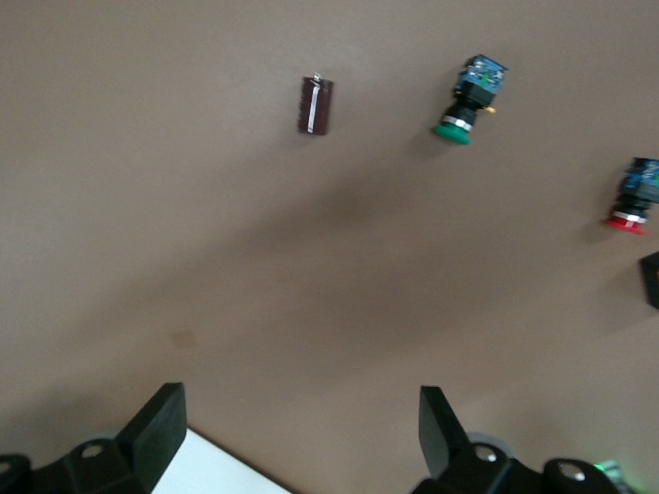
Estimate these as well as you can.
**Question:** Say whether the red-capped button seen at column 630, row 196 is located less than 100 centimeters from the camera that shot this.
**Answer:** Yes

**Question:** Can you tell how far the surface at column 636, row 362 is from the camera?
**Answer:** Around 52.6 centimeters

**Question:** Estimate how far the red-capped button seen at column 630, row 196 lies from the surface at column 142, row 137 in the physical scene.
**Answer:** Around 52.5 centimeters

